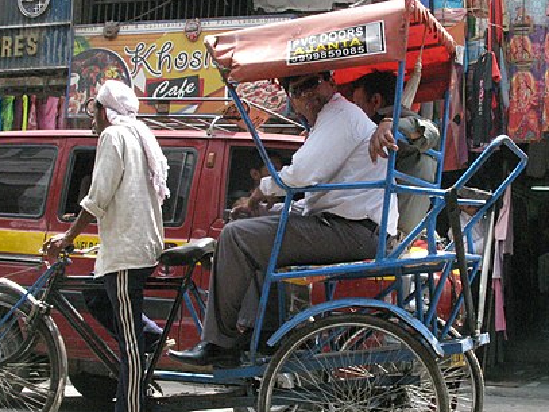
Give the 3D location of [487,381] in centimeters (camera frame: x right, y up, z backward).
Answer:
(211, -174, -1072)

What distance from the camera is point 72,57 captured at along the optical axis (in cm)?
1371

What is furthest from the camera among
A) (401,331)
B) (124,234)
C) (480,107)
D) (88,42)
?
(88,42)

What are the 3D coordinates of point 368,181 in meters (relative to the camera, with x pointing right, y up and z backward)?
(0.44, 0.11, -5.08)

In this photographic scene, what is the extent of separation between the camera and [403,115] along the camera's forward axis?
5.17 meters

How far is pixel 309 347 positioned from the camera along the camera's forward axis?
190 inches

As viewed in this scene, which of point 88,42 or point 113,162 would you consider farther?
point 88,42

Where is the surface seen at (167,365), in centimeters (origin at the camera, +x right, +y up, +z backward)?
(-59, -89, -619)

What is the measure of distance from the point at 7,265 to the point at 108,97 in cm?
235

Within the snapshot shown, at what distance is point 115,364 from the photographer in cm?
559

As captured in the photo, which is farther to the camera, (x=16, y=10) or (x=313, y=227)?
(x=16, y=10)

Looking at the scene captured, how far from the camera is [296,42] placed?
4.97 metres

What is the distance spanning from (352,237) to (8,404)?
2.08 meters

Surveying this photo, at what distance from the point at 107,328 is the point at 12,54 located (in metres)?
9.50

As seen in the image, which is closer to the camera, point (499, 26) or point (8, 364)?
point (8, 364)

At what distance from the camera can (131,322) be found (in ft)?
17.9

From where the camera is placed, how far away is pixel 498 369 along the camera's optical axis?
1111 cm

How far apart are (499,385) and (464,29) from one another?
351cm

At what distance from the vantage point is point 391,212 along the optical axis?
5.09m

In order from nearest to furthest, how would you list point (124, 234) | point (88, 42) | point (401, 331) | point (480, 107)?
point (401, 331) → point (124, 234) → point (480, 107) → point (88, 42)

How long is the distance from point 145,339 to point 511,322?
6925 millimetres

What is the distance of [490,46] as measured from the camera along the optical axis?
10.5 m

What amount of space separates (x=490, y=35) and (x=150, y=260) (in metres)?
6.02
